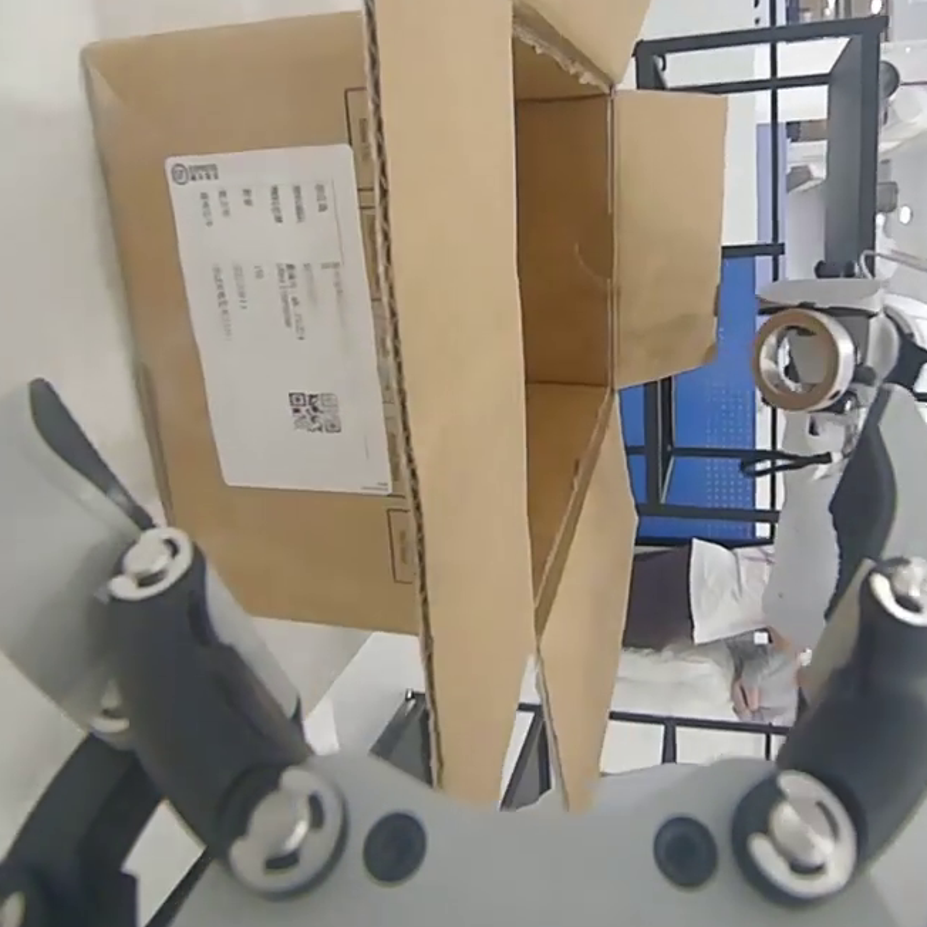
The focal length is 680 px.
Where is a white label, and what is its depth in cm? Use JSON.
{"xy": [272, 229], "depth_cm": 23.0}
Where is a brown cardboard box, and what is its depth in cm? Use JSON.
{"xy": [329, 171], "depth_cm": 22.3}
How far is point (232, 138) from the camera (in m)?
0.228
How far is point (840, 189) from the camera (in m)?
1.117
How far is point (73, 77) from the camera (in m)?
0.234
